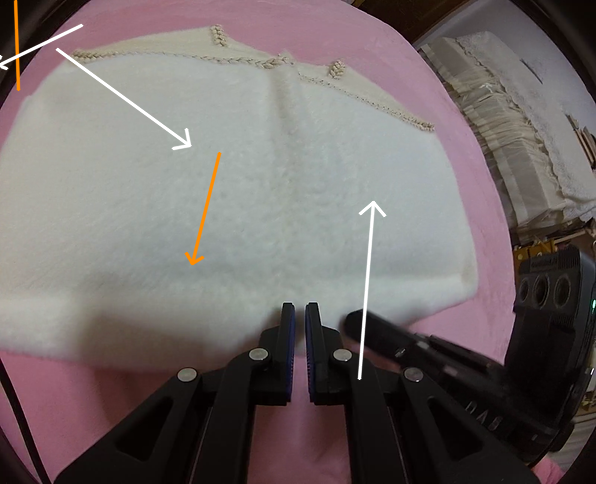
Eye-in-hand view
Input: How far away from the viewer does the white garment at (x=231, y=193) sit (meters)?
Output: 0.14
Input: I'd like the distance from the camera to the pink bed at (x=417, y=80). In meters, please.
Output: 0.52
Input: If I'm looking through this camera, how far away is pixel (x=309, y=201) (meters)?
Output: 0.16
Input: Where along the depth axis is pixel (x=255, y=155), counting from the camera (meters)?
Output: 0.15
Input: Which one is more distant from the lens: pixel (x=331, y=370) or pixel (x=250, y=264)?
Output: pixel (x=250, y=264)
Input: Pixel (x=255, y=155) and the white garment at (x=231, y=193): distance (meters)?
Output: 0.04
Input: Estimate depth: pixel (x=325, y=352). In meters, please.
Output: 0.08
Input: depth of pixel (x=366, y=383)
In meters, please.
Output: 0.06
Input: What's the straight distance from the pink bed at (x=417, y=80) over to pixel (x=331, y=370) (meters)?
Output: 0.84
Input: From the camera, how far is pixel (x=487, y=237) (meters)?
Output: 0.42
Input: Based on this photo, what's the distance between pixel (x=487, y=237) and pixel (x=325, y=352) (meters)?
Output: 0.57
